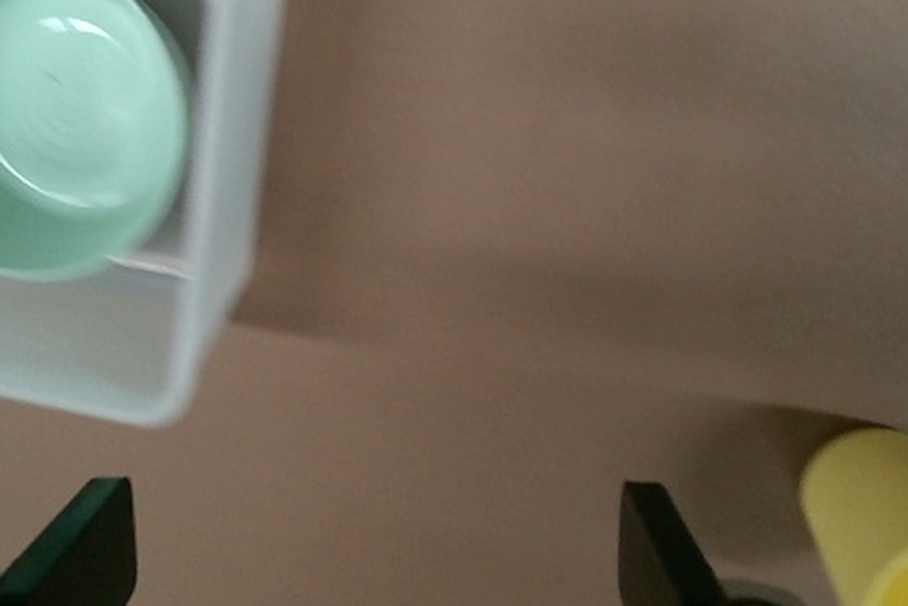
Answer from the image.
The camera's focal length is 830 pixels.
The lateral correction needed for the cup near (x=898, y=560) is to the right.
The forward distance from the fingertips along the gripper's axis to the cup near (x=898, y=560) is 102 mm.
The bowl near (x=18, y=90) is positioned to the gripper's left.
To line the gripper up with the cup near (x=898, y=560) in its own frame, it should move 166 mm right and 60 mm down.
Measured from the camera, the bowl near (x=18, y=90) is 331 mm away.
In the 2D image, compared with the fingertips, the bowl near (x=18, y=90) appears higher.
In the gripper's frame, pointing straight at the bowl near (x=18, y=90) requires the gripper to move up.
